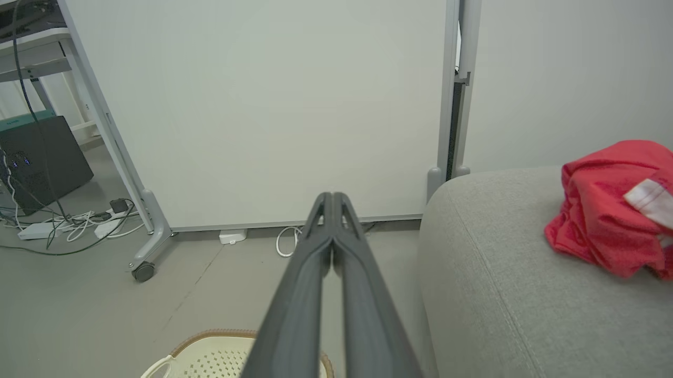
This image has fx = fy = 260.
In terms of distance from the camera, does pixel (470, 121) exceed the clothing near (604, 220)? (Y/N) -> Y.
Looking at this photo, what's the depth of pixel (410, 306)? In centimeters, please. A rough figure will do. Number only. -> 64
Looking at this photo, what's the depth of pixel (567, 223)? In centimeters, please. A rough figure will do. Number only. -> 27
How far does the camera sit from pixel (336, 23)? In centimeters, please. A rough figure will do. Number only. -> 61
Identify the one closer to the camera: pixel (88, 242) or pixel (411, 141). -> pixel (411, 141)
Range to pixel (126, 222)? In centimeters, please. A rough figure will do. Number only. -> 119
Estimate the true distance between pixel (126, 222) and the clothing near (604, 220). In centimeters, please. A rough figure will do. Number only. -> 156
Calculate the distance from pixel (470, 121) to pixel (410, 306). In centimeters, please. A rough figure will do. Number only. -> 51
